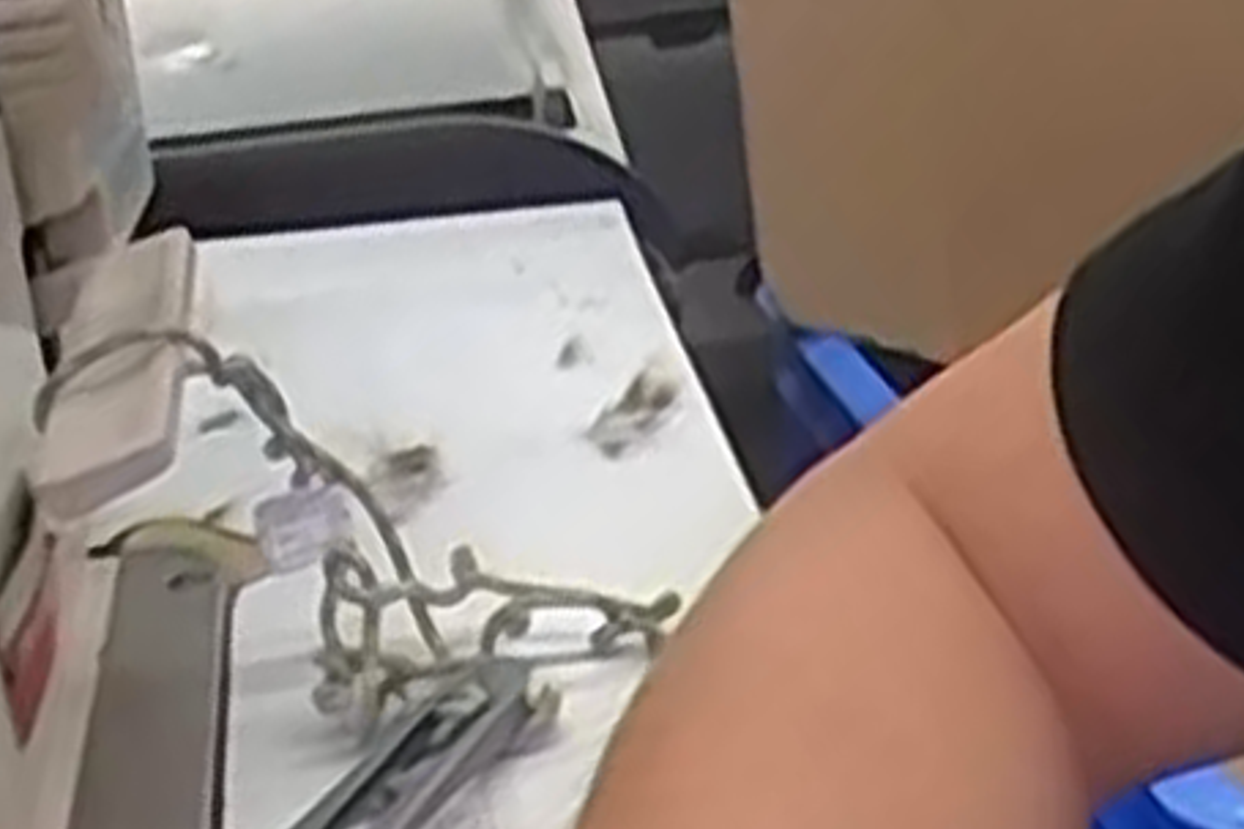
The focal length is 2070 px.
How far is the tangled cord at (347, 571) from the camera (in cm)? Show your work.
Opposite edges: (86, 343), (650, 654)
Actual size ~ 12.4 cm
Size in the image = sqrt((650 - 86)**2 + (654 - 343)**2) = 644 px
Distance from the camera = focal length * actual size / size in the image = 2070 * 12.4 / 644 = 39.9 cm
